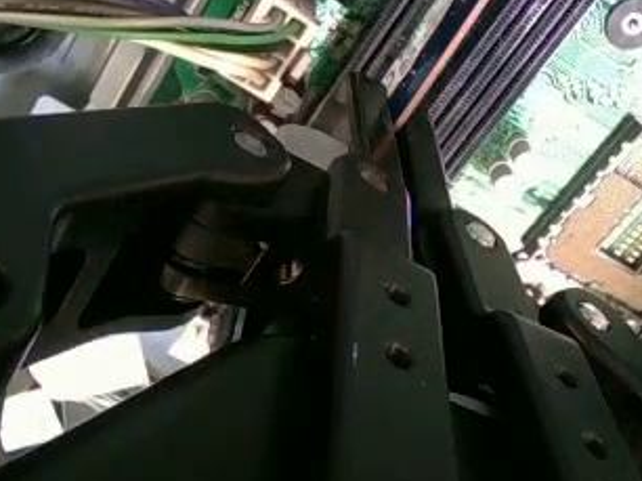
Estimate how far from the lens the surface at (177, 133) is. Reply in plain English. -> That's 0.104 m.
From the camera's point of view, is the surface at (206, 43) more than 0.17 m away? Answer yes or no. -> No
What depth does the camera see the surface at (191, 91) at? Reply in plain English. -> The surface at (191, 91) sits about 0.182 m away.
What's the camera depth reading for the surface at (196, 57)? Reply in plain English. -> The depth is 0.138 m.
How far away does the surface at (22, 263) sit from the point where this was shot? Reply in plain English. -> The depth is 0.074 m.
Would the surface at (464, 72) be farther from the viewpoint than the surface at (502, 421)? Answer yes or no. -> Yes
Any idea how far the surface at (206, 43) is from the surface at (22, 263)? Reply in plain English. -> My estimate is 0.072 m.
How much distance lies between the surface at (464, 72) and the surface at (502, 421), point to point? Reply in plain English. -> approx 0.102 m
